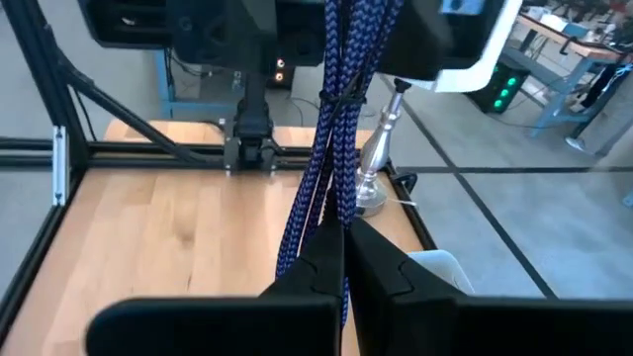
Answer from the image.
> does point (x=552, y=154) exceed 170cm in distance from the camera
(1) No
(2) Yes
2
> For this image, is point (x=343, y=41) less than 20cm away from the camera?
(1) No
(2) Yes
2
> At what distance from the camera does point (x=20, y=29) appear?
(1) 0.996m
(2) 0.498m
2
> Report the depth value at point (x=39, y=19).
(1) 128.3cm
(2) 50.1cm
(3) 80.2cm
2
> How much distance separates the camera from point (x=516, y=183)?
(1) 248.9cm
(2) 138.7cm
1
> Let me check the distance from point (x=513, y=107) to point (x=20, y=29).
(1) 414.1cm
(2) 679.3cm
1
